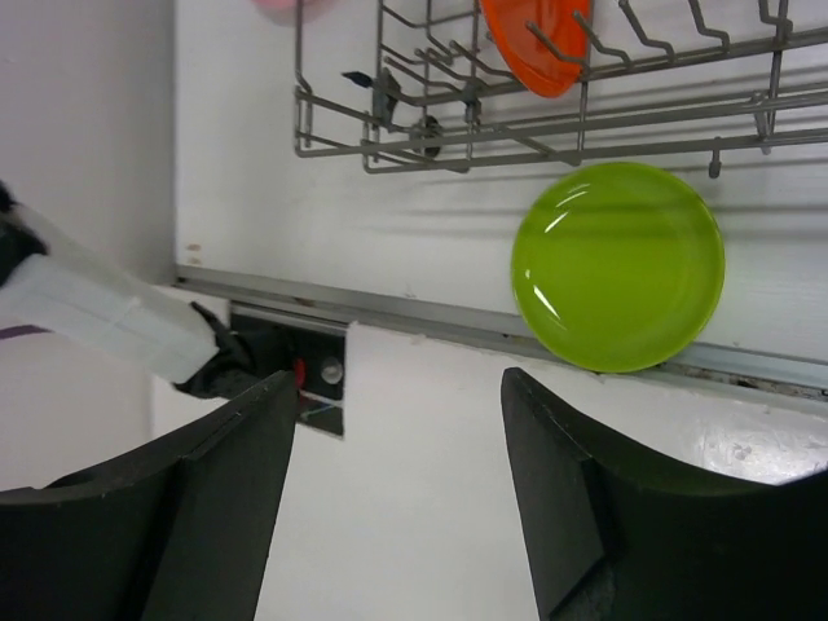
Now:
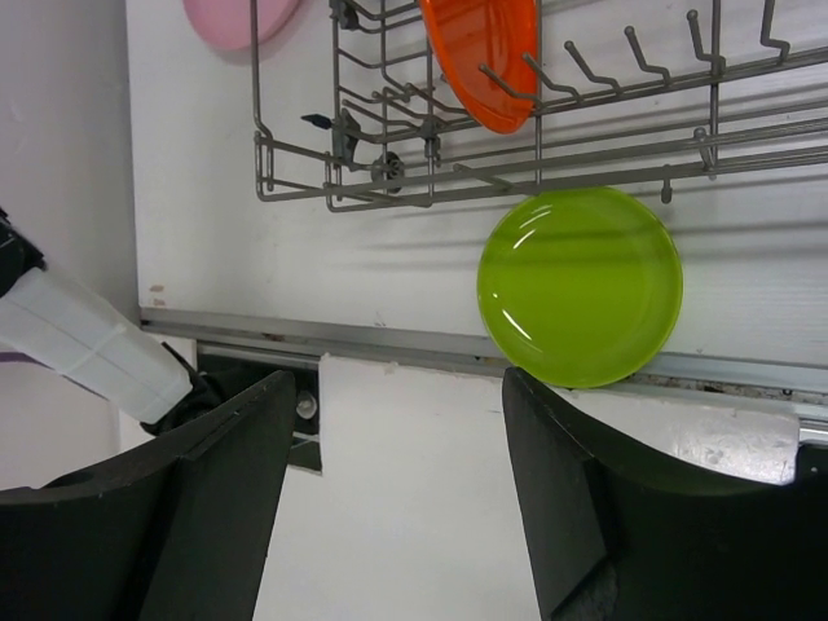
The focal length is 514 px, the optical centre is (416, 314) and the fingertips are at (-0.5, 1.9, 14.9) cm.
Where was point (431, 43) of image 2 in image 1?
[479, 2]
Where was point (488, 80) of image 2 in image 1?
[535, 41]
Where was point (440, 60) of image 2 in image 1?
[486, 18]
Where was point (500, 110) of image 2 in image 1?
[546, 73]
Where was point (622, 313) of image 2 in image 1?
[658, 297]
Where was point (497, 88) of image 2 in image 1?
[544, 50]
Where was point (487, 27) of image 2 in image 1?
out of view
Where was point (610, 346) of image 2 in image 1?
[642, 331]
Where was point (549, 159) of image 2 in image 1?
[593, 127]
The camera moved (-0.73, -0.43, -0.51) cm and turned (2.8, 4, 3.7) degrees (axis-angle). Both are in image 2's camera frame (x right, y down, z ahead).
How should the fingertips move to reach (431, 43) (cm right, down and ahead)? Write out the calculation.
Same point in image 1: (479, 2)
Lens distortion: small
With the camera's turn undone = (479, 2) rotated by (-2.8, -4, -3.7) degrees = (423, 35)
Parallax in x = 423 − 431 = -8 px, too small to triangulate
Depth by eye ≈ 26.9 cm
Right of the camera = (x − centre x) × depth ÷ focal length = (431 − 416) × 26.9 ÷ 514 = 0.8 cm
Down from the camera = (y − centre y) × depth ÷ focal length = (43 − 314) × 26.9 ÷ 514 = -14.2 cm
Offset = (right, down, depth) − fingertips = (0.8, -14.2, 26.9) − (-0.5, 1.9, 14.9) = (1.3, -16.1, 12.0) cm
Between the fingers? no
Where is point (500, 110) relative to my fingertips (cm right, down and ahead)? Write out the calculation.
Same point in image 1: (546, 73)
Lens distortion: small, but there's too little parallax to triangulate reliably
Depth by eye ≈ 31.5 cm
Right of the camera = (x − centre x) × depth ÷ focal length = (500 − 416) × 31.5 ÷ 514 = 5.1 cm
Down from the camera = (y − centre y) × depth ÷ focal length = (110 − 314) × 31.5 ÷ 514 = -12.5 cm
Offset = (right, down, depth) − fingertips = (5.1, -12.5, 31.5) − (-0.5, 1.9, 14.9) = (5.6, -14.4, 16.6) cm
Between the fingers? no
